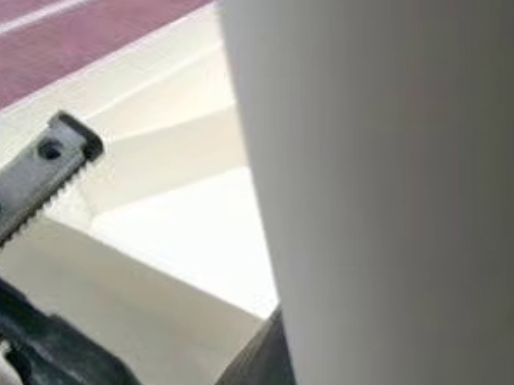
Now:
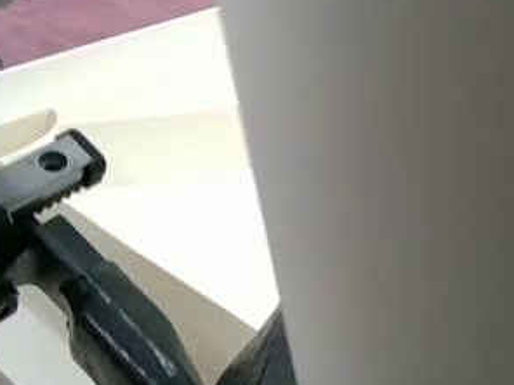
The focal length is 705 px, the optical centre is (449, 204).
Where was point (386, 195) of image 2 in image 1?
[372, 349]
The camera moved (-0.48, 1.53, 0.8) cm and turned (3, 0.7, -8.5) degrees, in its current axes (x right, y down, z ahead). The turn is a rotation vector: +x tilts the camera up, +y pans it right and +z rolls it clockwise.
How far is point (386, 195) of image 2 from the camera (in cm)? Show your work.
In image 1: (372, 349)
Lens distortion: small
With the camera's turn undone = (372, 349) rotated by (-3, -0.7, 8.5) degrees = (339, 374)
Disparity in y = 374 - 195 = 179 px
Pixels from centre = 374 - 204 = 170 px
Depth = (focal length * move down - pixels from centre * move ahead) / disparity = (705 * 1.53 - 170 * 0.8) / 179 = (1078.65 - 136) / 179 = 942.65 / 179 = 5.3 cm
